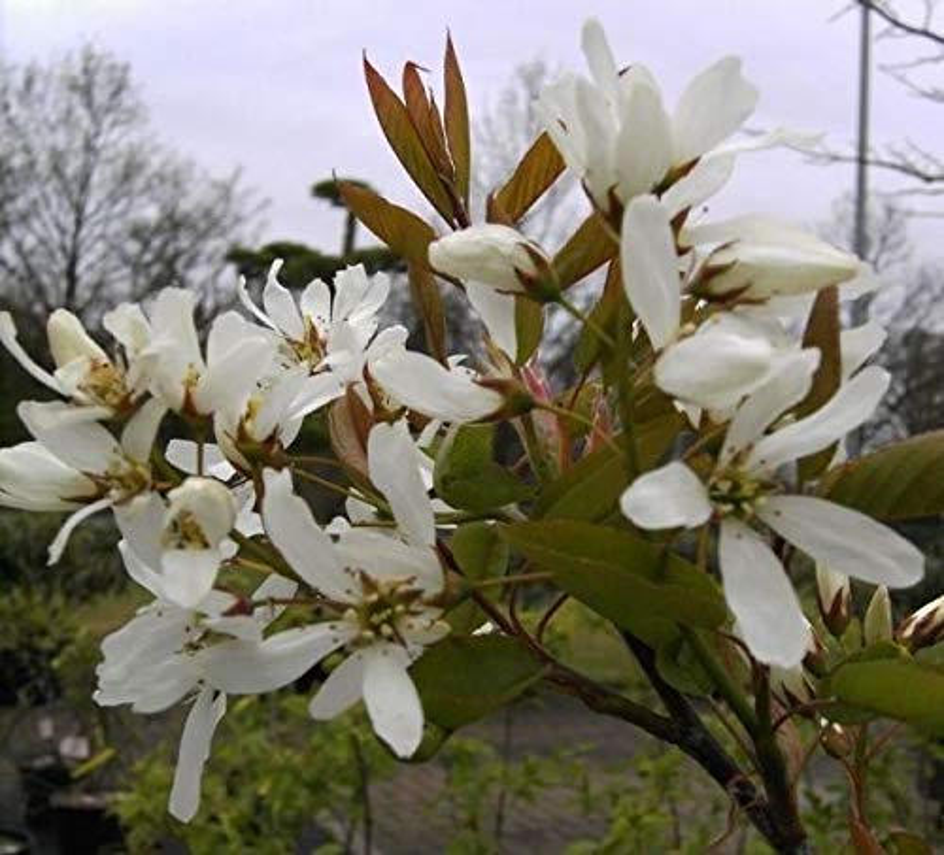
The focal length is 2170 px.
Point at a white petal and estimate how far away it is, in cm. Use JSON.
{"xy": [844, 540], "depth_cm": 22.9}
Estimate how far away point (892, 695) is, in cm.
23.9
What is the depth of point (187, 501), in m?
0.23
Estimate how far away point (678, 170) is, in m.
0.24
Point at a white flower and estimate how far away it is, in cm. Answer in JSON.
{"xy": [369, 589], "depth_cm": 23.3}
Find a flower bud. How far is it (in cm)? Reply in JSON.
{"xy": [775, 265], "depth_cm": 23.2}
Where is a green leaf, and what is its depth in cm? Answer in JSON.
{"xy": [622, 576], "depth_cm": 22.8}
